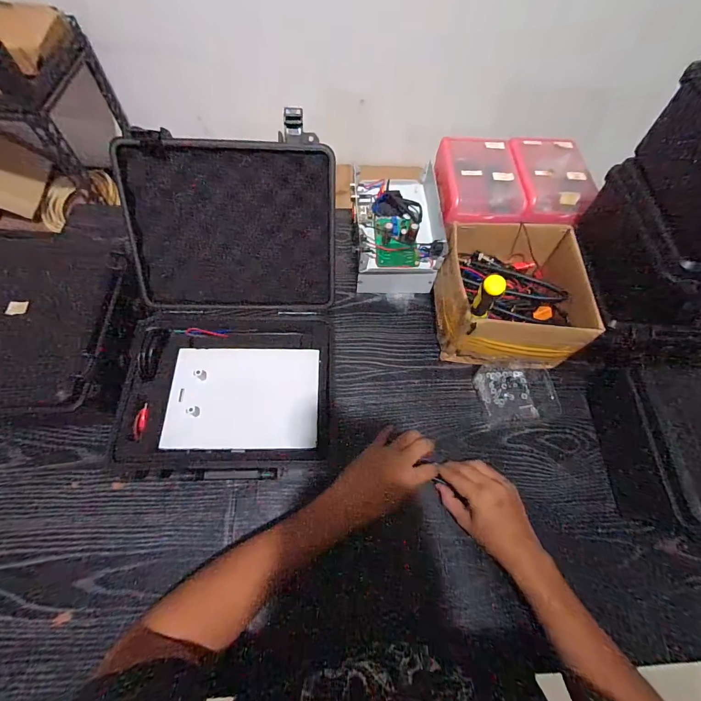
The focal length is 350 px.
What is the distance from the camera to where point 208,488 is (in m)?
0.502

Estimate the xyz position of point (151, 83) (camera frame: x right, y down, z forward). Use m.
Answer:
(-0.623, -0.836, 1.088)

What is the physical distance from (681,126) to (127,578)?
897mm

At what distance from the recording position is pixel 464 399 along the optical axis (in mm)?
587

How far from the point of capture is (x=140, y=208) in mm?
464

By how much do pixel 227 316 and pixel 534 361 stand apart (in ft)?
1.657

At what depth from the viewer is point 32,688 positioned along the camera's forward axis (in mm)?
392

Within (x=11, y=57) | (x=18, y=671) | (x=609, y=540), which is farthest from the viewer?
(x=11, y=57)

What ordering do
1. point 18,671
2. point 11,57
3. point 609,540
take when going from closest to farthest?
1. point 18,671
2. point 609,540
3. point 11,57

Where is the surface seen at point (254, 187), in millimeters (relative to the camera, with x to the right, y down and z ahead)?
(-129, -220, 469)

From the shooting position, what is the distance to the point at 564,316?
577 mm

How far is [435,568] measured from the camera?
0.472 metres

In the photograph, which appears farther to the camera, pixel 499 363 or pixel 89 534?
pixel 499 363

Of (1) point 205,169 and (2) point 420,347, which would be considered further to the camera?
(2) point 420,347

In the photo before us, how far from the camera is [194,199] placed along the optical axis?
1.544ft

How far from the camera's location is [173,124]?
45.42 inches

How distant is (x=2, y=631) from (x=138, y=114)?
4.403 feet

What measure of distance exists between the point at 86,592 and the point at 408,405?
1.650ft

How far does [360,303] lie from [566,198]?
387mm

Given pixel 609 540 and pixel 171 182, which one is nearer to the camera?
pixel 171 182

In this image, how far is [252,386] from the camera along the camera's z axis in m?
0.494

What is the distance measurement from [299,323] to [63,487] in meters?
0.399

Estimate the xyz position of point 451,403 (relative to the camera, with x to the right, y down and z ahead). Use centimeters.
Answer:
(16.9, 9.0, 58.3)
